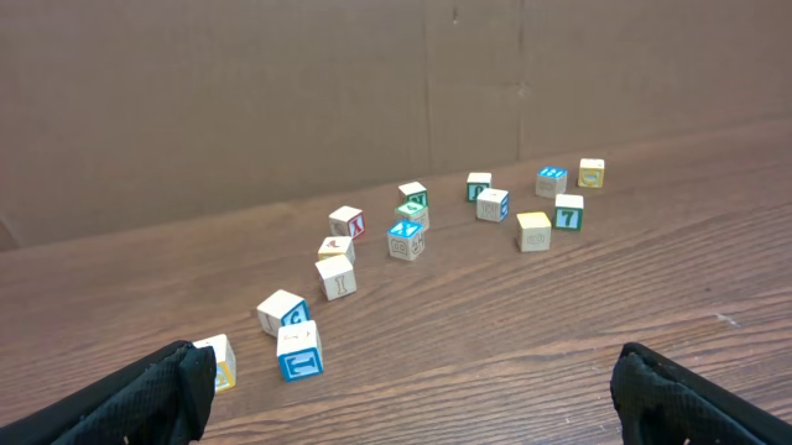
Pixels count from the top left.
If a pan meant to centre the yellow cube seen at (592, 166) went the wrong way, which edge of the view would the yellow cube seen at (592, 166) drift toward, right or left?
right
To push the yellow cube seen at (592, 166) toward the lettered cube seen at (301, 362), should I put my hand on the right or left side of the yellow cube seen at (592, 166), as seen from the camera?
right
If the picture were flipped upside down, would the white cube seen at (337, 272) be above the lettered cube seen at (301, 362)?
no
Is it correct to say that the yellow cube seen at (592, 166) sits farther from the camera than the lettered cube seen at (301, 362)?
yes
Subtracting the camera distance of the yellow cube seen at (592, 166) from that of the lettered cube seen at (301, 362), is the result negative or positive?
negative
